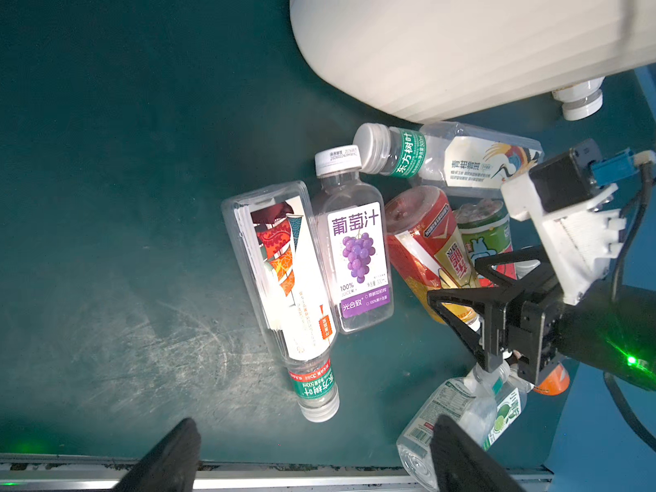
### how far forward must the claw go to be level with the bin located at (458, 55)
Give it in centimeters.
14.6

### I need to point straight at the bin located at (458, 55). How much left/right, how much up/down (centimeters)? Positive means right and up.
(+9.0, +11.7)

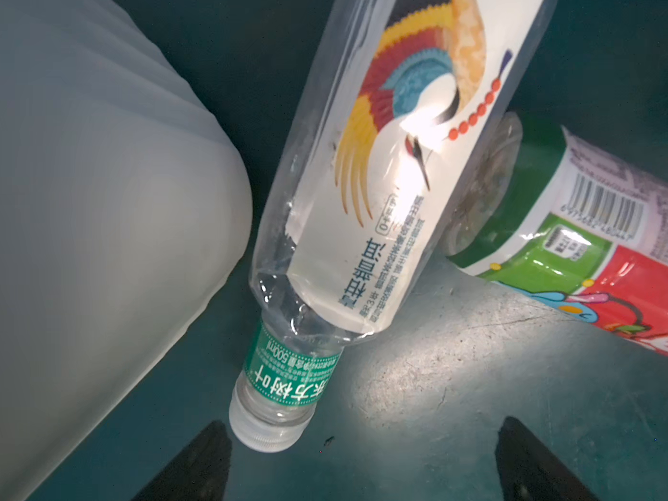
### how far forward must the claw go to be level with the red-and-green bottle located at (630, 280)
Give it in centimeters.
3.6

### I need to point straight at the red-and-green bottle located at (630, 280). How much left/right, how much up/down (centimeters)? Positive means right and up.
(+9.8, +2.0)

